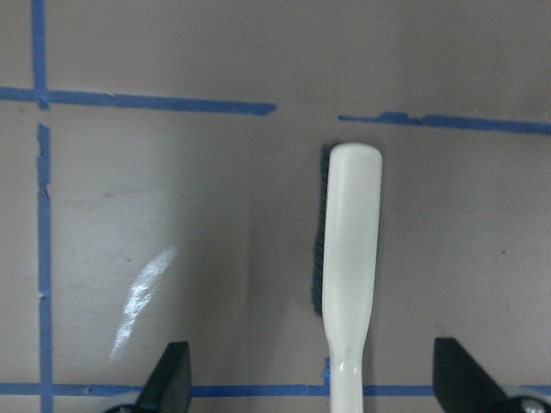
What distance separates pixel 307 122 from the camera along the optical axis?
333 mm

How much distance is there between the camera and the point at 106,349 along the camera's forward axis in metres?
0.335

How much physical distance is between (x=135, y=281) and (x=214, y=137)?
5.39 inches

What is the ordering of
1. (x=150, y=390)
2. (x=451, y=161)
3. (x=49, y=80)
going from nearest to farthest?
(x=150, y=390) < (x=49, y=80) < (x=451, y=161)

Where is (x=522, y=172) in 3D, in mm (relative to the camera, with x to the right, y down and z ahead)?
(216, -32, 353)

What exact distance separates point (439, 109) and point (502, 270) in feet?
0.510

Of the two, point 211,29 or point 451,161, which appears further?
point 451,161

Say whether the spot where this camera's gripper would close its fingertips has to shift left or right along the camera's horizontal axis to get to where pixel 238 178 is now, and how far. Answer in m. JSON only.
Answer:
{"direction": "left", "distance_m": 0.045}

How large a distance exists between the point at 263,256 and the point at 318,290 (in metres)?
0.056

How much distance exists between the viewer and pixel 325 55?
0.330 metres

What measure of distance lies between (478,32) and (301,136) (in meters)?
0.175

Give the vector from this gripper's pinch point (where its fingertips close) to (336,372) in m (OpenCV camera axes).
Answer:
(0.032, 0.068, 0.144)

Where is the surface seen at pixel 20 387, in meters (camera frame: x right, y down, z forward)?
(-0.215, 0.150, 0.331)

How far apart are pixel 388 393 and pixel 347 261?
15.0 centimetres

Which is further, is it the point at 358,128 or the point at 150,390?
the point at 358,128

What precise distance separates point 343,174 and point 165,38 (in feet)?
0.585

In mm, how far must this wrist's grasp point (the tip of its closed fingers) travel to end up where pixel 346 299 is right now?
142

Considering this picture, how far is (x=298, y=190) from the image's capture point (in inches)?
13.28

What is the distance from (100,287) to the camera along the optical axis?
330mm

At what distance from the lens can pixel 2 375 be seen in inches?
12.97

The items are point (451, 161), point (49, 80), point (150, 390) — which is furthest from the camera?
point (451, 161)

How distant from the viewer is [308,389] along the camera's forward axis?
0.352 metres

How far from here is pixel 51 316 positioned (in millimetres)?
329

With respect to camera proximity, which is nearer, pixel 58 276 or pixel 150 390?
pixel 150 390

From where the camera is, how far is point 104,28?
31.4cm

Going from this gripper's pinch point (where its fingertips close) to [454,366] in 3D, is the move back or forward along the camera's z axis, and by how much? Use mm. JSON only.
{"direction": "back", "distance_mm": 31}

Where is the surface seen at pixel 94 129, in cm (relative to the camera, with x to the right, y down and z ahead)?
(-14.7, -6.3, 32.0)
